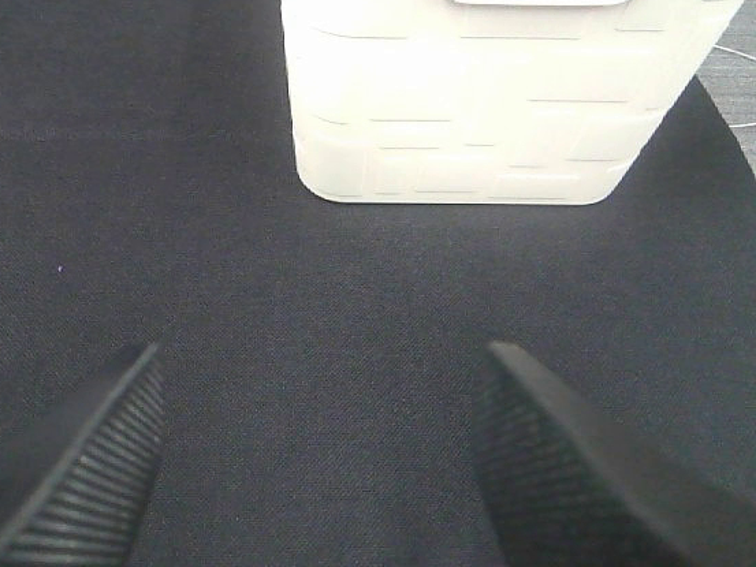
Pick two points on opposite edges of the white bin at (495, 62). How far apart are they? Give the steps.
Physical size ≈ 21.3 cm
Edge pixels: (286, 58), (704, 58)
Apparent size = 704 - 286 = 418 px
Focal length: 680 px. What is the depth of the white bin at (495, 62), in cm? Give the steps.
Distance from the camera = focal length * physical size / apparent size = 680 * 21.3 / 418 = 34.7 cm
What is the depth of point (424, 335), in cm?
39.1
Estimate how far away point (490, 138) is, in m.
0.397
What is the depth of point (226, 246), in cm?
42.6
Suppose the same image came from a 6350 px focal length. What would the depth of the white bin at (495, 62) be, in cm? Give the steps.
Distance from the camera = focal length * physical size / apparent size = 6350 * 21.3 / 418 = 323.6 cm
